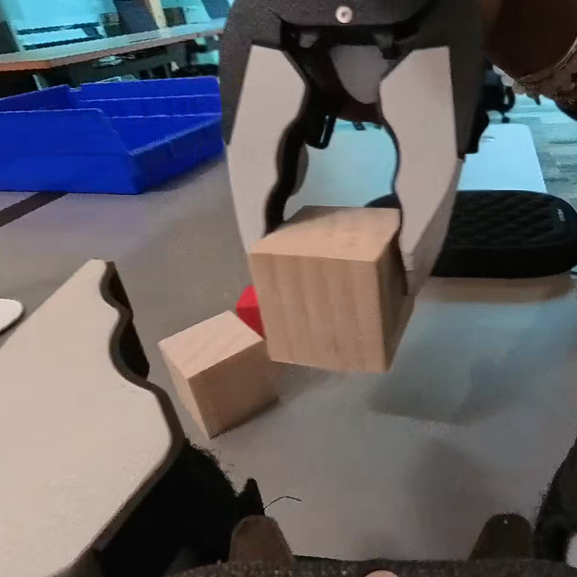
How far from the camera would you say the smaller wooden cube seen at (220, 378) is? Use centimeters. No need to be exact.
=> around 24 centimeters
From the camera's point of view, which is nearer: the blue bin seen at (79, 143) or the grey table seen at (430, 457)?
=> the grey table
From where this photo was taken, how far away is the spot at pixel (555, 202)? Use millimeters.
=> around 358 millimeters
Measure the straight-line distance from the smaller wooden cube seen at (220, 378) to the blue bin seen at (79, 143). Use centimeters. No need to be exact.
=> around 46 centimeters
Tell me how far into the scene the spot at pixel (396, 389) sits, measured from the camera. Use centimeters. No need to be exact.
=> around 25 centimeters
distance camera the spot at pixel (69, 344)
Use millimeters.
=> around 100 millimeters
